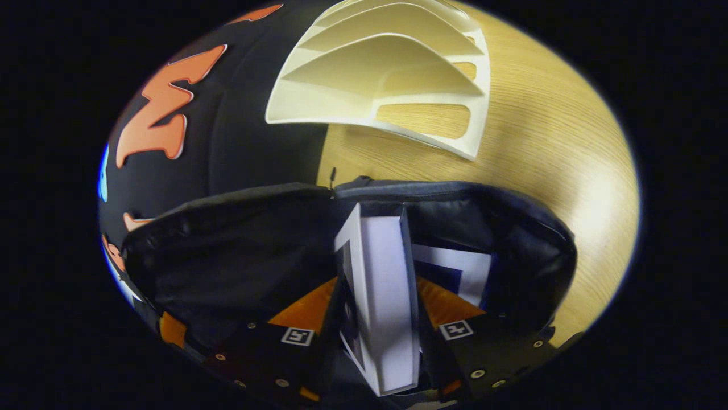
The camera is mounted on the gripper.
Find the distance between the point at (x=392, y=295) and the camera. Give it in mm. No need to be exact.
Roughly 87mm from the viewpoint.
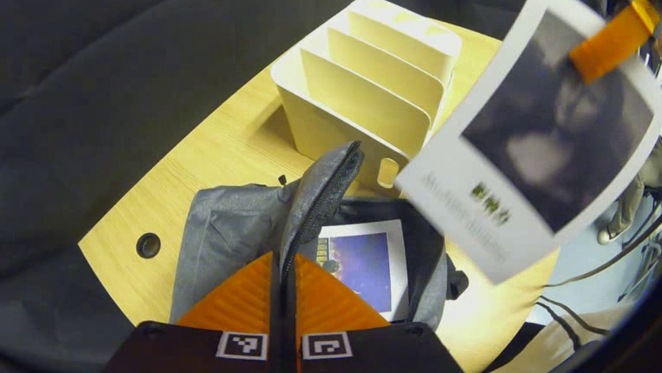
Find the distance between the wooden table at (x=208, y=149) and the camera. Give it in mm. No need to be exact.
Roughly 525mm from the viewpoint.
